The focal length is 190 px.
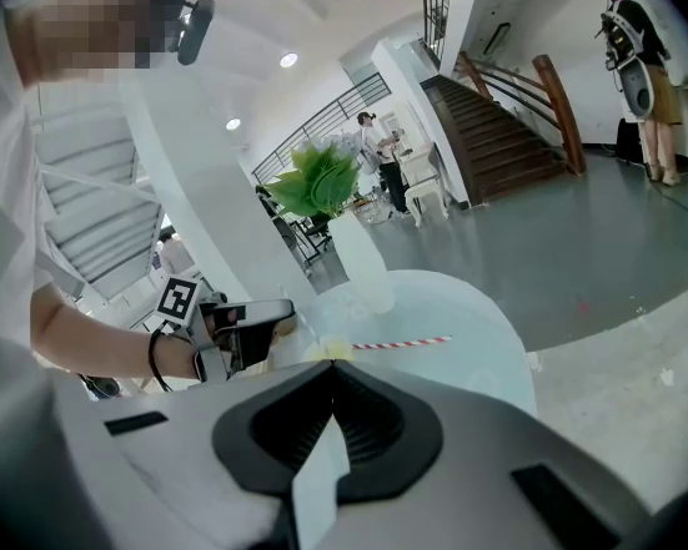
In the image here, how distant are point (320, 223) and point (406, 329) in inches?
125.06

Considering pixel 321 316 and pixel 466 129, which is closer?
pixel 321 316

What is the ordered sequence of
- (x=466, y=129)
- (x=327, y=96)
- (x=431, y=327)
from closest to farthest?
(x=431, y=327)
(x=466, y=129)
(x=327, y=96)

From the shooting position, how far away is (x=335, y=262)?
8.147ft

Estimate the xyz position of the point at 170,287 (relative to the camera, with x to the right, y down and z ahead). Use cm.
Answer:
(-23.8, 2.0, 20.2)

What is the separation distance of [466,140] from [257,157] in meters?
6.01

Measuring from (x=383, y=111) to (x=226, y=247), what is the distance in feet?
18.57

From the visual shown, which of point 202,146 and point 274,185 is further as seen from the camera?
point 202,146

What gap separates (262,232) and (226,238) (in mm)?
139

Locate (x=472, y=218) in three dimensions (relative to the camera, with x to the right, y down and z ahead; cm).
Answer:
(122.3, -51.8, 156.5)

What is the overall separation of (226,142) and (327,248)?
2775 millimetres

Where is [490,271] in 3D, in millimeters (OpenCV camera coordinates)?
(847, -14, 952)

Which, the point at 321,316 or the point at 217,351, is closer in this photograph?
the point at 217,351

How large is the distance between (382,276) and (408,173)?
2508mm

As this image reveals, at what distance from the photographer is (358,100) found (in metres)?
4.04

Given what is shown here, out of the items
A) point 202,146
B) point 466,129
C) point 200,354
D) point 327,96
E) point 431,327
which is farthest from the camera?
point 327,96

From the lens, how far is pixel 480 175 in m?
1.77

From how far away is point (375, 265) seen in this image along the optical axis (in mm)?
334

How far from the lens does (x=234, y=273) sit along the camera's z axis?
489 mm

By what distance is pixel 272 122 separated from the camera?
15.082ft

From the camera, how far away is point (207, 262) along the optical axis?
0.51 m

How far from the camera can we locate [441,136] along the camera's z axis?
150.2cm

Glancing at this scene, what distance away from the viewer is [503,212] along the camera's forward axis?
134.7 centimetres
